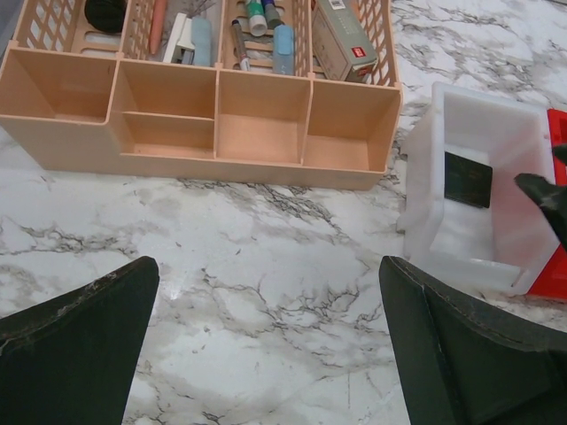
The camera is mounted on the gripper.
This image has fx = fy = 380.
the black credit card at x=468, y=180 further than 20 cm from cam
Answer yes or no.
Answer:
Yes.
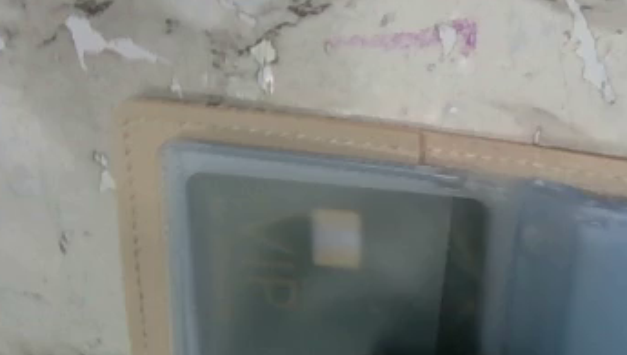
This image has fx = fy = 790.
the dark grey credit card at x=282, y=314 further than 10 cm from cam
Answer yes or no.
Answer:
Yes.
